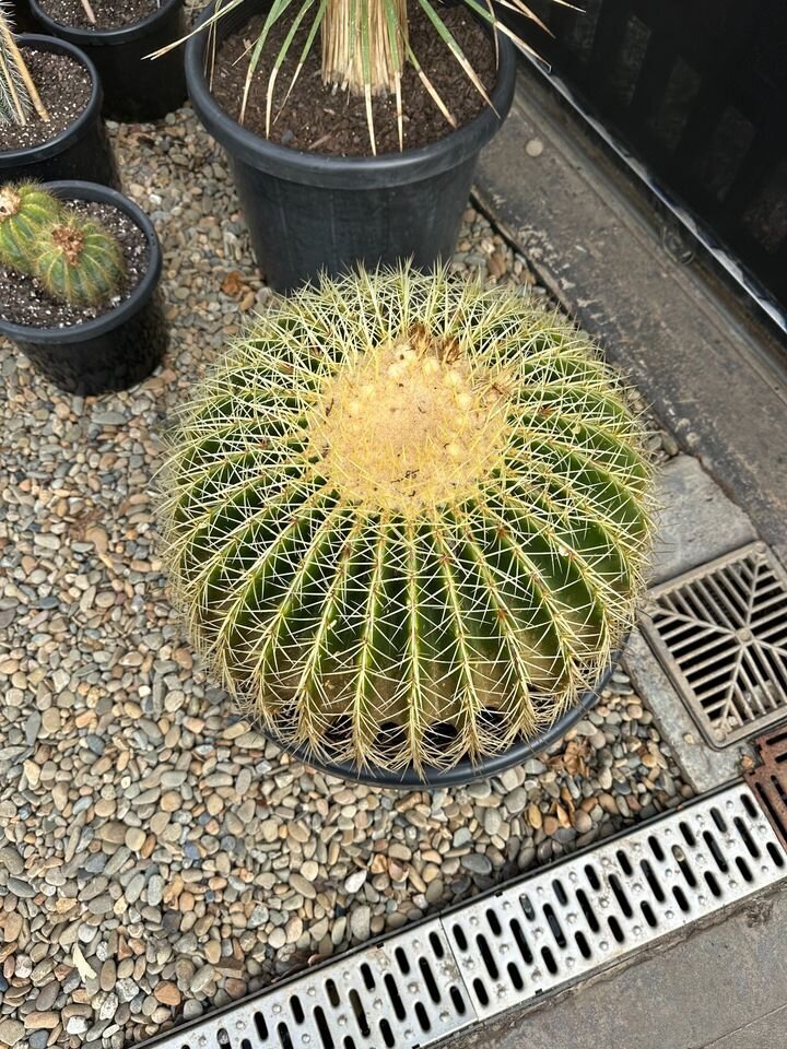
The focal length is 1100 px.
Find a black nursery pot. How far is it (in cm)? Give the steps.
Pixel: (466, 763)
Edge pixels: (298, 759), (597, 700)
Apparent size = sqrt((597 - 298)^2 + (759 - 700)^2) = 305 px
Real size: about 29.0 cm
Distance from the camera = focal length * real size / apparent size = 1100 * 29.0 / 305 = 104.6 cm
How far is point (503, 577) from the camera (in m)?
0.938
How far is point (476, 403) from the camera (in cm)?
94.4
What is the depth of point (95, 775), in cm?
124.0
